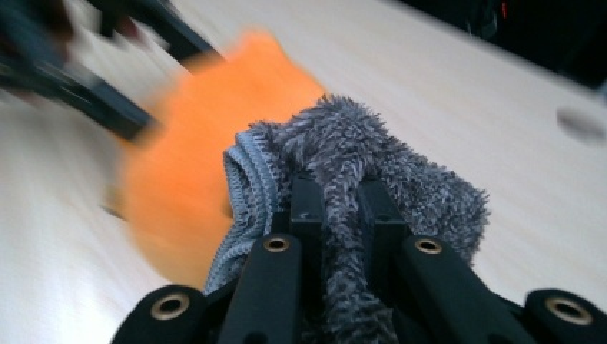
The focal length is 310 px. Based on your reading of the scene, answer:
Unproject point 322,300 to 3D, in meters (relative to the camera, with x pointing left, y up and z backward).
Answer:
(-0.005, -0.032, -0.077)

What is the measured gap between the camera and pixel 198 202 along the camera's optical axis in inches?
5.07

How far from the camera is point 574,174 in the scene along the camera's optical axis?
278 millimetres

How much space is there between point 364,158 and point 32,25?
0.537ft

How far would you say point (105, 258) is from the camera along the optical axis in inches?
7.35

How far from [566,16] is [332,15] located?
1473 millimetres

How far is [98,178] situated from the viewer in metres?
0.23

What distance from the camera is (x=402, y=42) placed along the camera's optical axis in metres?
0.44

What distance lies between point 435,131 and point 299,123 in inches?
9.29

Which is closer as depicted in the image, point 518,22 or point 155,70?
point 155,70

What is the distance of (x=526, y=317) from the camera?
0.06 meters

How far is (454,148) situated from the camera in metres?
0.29

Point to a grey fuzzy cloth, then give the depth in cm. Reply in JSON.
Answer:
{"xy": [358, 165], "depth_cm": 9.7}

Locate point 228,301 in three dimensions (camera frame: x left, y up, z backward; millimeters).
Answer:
(16, -27, -66)

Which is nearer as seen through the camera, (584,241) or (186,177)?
(186,177)

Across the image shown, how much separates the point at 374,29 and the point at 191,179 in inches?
16.34

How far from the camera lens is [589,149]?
305mm

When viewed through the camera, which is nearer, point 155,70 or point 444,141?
point 444,141
